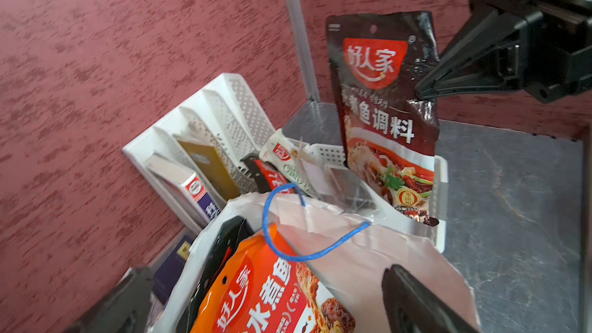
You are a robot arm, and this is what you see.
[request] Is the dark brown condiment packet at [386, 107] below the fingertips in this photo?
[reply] No.
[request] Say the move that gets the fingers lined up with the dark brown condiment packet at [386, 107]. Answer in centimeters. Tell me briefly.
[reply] That's 13.1 cm to the right and 0.1 cm up.
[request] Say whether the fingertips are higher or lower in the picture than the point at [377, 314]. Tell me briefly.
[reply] The fingertips are higher in the picture.
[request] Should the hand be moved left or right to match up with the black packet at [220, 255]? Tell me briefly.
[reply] Left for the black packet at [220, 255].
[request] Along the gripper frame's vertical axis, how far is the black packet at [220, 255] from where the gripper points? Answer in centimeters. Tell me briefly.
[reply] It's 16.3 cm down in the gripper's frame.
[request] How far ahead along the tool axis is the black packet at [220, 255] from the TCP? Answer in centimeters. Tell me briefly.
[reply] Roughly 14.3 cm ahead of the tips.
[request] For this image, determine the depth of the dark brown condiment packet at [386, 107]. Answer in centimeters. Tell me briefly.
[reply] Roughly 26.3 cm.
